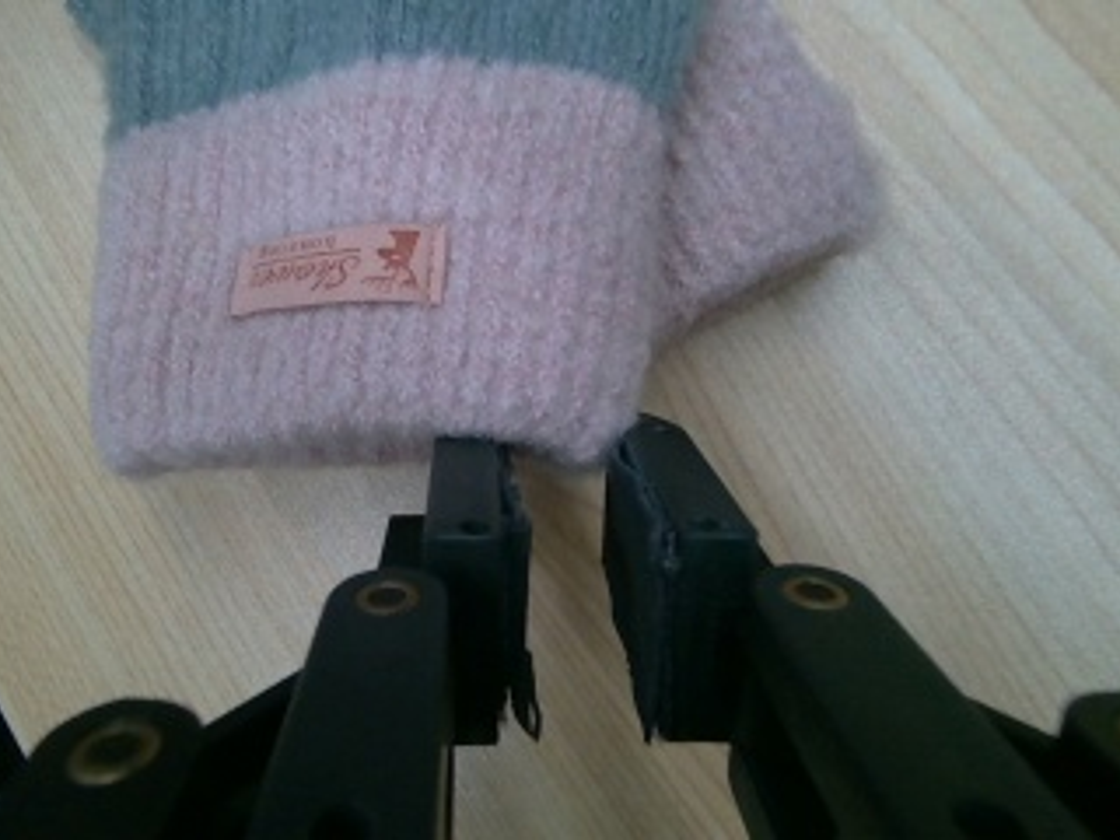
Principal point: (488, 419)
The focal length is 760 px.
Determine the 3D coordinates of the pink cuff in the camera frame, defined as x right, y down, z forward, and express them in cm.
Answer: (-1.4, -0.9, 9.7)
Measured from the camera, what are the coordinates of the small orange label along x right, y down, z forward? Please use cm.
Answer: (-2.0, -2.0, 9.9)
